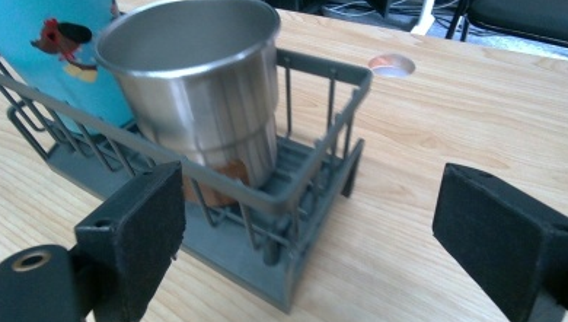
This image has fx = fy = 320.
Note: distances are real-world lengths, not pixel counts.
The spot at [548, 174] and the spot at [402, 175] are 106mm apart.
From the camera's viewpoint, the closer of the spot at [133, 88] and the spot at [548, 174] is the spot at [133, 88].
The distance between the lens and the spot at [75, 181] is 241mm.
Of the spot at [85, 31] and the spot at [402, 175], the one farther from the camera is the spot at [402, 175].
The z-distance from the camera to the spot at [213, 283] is 190mm.
